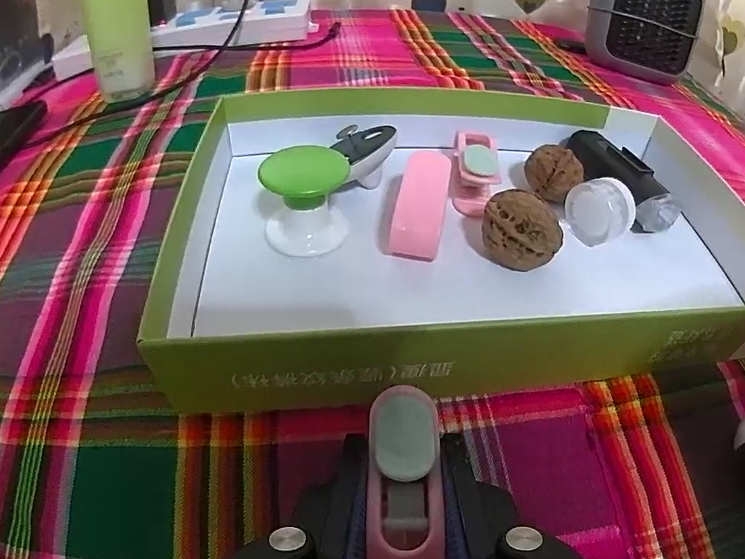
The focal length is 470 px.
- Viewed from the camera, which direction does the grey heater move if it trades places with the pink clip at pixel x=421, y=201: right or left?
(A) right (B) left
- (B)
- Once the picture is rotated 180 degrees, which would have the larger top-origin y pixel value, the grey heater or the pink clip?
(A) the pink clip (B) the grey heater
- (B)
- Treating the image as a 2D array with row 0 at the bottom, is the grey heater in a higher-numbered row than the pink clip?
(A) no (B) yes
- (B)
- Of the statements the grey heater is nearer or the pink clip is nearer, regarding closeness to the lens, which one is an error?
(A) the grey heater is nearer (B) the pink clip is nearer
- (A)
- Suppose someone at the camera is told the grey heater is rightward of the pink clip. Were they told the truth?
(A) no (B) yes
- (B)
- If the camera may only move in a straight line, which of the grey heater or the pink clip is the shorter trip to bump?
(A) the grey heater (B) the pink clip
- (B)
